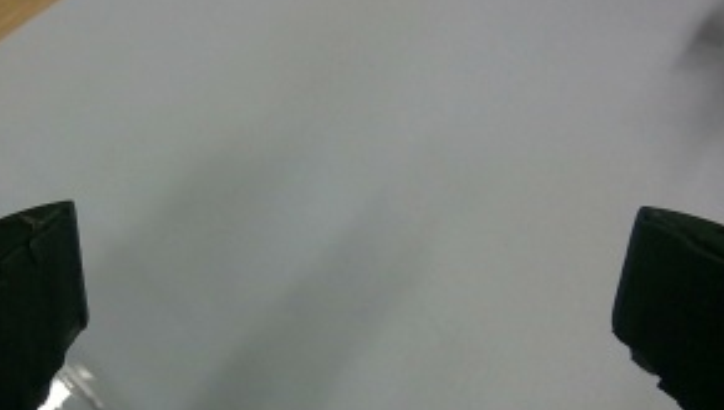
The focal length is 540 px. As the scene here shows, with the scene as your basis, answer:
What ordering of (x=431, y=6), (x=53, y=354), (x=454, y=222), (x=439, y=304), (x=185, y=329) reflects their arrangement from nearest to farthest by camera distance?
(x=53, y=354) → (x=185, y=329) → (x=439, y=304) → (x=454, y=222) → (x=431, y=6)

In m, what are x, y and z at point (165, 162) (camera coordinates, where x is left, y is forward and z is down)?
(0.103, 0.272, -0.022)

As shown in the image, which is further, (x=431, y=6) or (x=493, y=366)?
(x=431, y=6)

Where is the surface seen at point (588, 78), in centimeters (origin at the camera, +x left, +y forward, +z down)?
(-13.6, 34.6, -7.7)

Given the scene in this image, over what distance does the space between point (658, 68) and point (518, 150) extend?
0.120 m

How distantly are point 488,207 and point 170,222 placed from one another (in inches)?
6.47

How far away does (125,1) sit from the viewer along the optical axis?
1.030ft

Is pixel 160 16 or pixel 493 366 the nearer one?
pixel 493 366

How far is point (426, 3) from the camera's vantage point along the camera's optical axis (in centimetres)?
35.3

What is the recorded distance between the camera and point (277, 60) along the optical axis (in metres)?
0.313

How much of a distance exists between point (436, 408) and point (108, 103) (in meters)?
0.229

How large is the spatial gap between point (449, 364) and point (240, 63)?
0.651ft

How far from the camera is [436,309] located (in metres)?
0.263

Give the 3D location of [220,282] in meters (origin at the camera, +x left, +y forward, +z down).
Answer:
(0.068, 0.250, 0.037)

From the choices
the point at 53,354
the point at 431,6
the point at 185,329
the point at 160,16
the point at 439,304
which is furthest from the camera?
the point at 431,6

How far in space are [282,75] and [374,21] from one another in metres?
0.073

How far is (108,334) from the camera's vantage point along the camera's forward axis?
0.231 meters

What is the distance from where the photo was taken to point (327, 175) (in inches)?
11.23

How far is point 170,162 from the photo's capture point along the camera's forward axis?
0.893 feet

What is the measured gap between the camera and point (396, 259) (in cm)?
27.1

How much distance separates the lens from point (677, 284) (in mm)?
82

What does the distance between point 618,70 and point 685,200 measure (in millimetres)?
90
